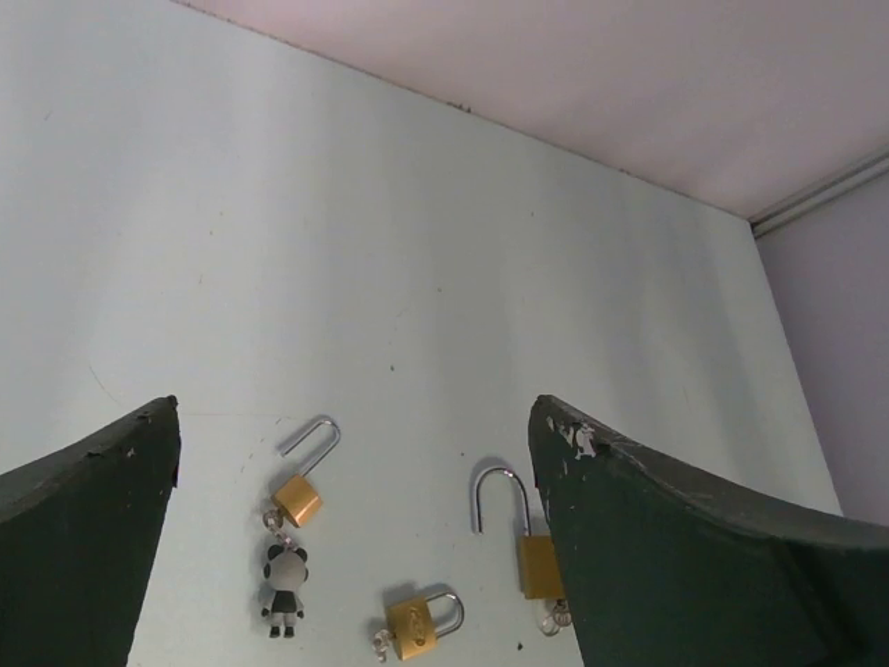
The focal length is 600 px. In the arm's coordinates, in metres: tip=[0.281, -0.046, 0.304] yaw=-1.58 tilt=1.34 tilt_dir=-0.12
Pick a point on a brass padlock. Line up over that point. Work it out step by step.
Brass padlock: pixel (413, 632)
Spot straight below the gripper: (170, 539)
Offset right in the image ≈ 0.177 m
Offset up in the image ≈ -0.058 m
Image right, in the arm's axes = (cos(yaw), sin(yaw)) = (cos(-1.58), sin(-1.58)) = (-0.009, -1.000)
Image up, in the arm's axes = (-sin(yaw), cos(yaw)) = (1.000, -0.009)
Move = offset right * image right + offset up * image up = 0.177 * (-0.009, -1.000) + (-0.058) * (1.000, -0.009) = (-0.060, -0.176) m
New position = tip + move = (0.281, -0.046) + (-0.060, -0.176) = (0.221, -0.222) m
Distance to move = sqrt((-0.060)^2 + (-0.176)^2) = 0.186 m
Already lined up (within 0.02 m)? 0.186 >= 0.02, so no
